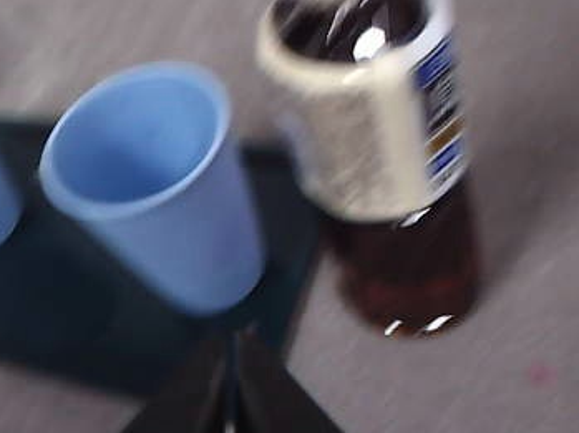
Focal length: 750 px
You're looking through the wrist camera. How would you move to aim straight at the bottle seen at <354, 40> in meters?
Answer:
Right by 0.036 m, up by 0.032 m.
does the tray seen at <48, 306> fall within 0.52 m of gripper tips
Answer:
Yep.
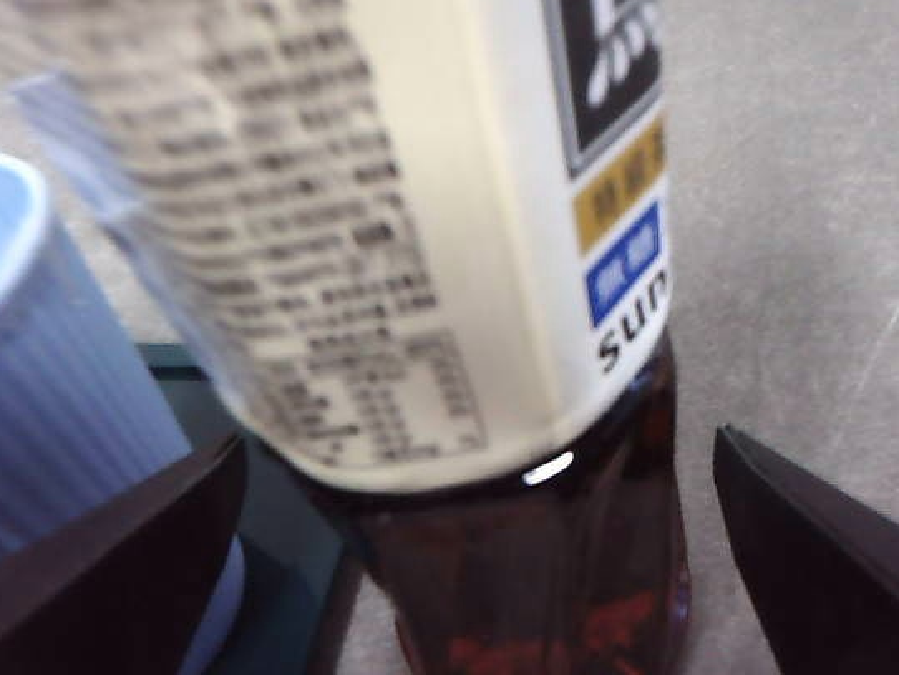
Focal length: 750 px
You're looking through the wrist camera. How would you move to aim straight at the bottle seen at <354, 111> in meters?
Answer:
Left by 0.010 m, up by 0.064 m.
